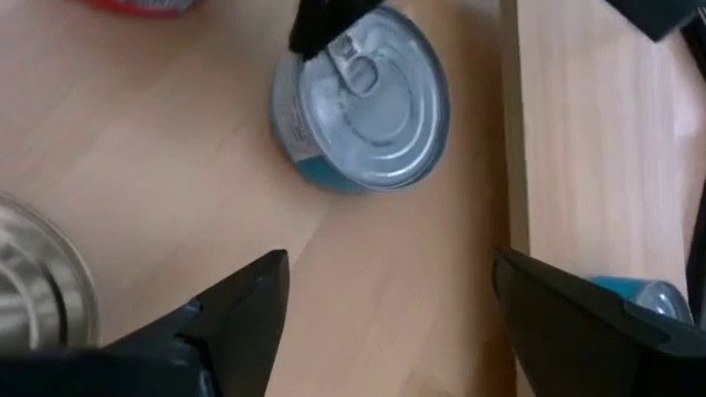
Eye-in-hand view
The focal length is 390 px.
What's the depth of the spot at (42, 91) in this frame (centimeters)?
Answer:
13.4 cm, roughly.
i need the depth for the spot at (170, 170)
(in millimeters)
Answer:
155 mm or so.
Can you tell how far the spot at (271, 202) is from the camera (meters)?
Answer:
0.177 m from the camera.
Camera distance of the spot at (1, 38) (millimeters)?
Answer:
Roughly 130 mm.
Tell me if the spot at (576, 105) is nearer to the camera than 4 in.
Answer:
no
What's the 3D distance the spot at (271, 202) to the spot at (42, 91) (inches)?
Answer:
About 3.7 in apart.
